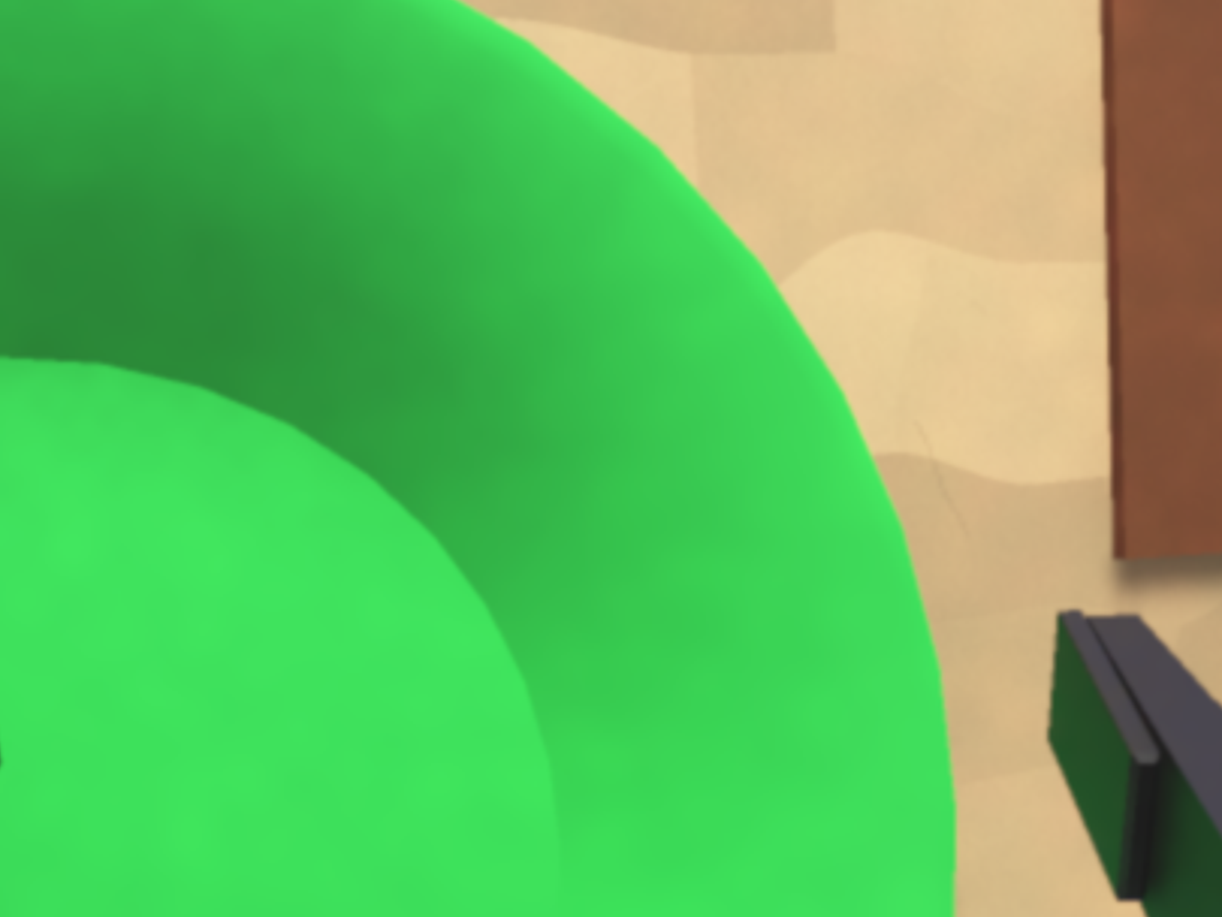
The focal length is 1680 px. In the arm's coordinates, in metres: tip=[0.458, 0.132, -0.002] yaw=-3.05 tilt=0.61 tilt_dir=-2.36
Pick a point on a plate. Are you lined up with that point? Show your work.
Plate: at (312, 580)
Where the gripper would land, going straight down: (389, 649)
Offset right in the picture: about -0.007 m
Offset up in the picture: about 0.007 m
Picture right, in the arm's axes = (cos(yaw), sin(yaw)) = (cos(-3.05), sin(-3.05)) = (-0.996, -0.091)
Picture up, in the arm's axes = (-sin(yaw), cos(yaw)) = (0.091, -0.996)
Move = offset right * picture right + offset up * picture up = -0.007 * (-0.996, -0.091) + 0.007 * (0.091, -0.996) = (0.008, -0.006) m
New position = tip + move = (0.458, 0.132) + (0.008, -0.006) = (0.466, 0.126) m
Distance to move = sqrt(0.008^2 + (-0.006)^2) = 0.010 m
Lined up (within 0.02 m)? 0.010 < 0.02, so yes
